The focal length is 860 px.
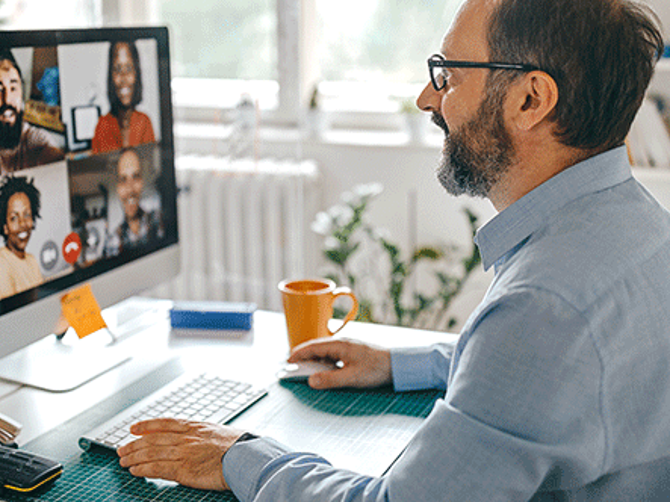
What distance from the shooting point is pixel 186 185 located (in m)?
3.09

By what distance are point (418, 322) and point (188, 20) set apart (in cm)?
147

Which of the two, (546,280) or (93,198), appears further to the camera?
(93,198)

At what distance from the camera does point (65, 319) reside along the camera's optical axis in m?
1.34

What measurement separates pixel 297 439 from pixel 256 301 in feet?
6.69

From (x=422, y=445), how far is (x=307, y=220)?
2230 mm

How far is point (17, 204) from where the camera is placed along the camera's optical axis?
3.97ft

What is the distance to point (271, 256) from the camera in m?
3.05

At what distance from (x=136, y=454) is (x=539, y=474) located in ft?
1.56

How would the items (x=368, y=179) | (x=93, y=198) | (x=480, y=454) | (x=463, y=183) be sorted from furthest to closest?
(x=368, y=179) → (x=93, y=198) → (x=463, y=183) → (x=480, y=454)

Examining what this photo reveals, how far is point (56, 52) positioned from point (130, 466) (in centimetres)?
63

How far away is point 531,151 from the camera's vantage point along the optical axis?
99cm

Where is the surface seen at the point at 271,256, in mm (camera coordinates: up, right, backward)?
(-19, -226, -3045)

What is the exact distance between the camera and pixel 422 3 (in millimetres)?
2980

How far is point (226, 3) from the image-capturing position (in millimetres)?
3202

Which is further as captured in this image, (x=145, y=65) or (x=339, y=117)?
(x=339, y=117)

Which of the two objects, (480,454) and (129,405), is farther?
(129,405)

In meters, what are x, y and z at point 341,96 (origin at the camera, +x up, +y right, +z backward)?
(0.58, 0.02, -3.18)

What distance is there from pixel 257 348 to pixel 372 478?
1.96 feet

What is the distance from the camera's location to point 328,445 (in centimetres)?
108

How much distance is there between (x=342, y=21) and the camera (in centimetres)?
309

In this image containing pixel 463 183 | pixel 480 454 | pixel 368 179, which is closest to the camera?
pixel 480 454

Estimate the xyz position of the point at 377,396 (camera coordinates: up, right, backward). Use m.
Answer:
(-0.21, 0.06, -1.25)
